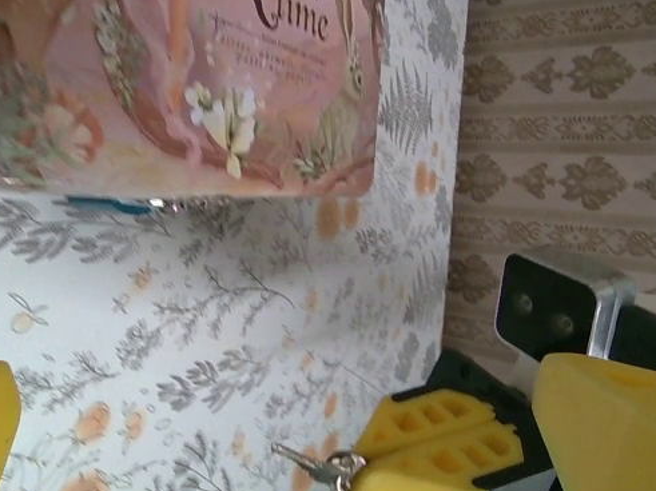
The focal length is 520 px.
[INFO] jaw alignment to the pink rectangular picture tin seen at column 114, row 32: Left: 1.7 in; up: 1.9 in
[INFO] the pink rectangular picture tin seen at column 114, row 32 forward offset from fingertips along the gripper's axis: 2.8 in
